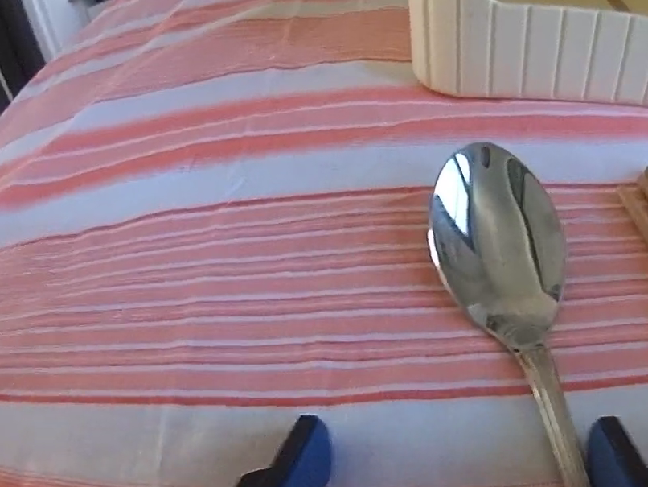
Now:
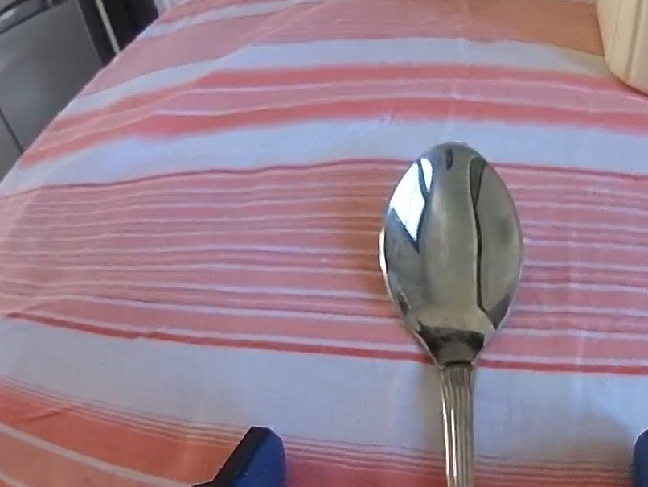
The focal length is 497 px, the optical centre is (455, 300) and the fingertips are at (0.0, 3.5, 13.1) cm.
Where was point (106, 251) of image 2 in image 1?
out of view
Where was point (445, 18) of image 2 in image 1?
[263, 49]
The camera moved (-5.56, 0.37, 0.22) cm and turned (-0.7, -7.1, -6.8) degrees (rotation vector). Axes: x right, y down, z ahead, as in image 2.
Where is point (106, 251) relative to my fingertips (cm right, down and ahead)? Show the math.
Match in image 1: out of view, so can't triangulate
Depth by eye ≈ 16.2 cm
Right of the camera ≈ -13.9 cm
Down from the camera ≈ -2.0 cm
From the fingertips = (right, down, depth) - fingertips = (-13.9, -2.0, 16.2) - (0.0, 3.5, 13.1) = (-13.9, -5.5, 3.1) cm
Between the fingers? no
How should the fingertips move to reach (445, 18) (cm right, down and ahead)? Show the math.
Match in image 1: (263, 49)
Lens distortion: too large to triangulate
Depth by eye ≈ 25.7 cm
Right of the camera ≈ -0.6 cm
Down from the camera ≈ -16.5 cm
From the fingertips = (right, down, depth) - fingertips = (-0.6, -16.5, 25.7) - (0.0, 3.5, 13.1) = (-0.6, -20.0, 12.6) cm
Between the fingers? no
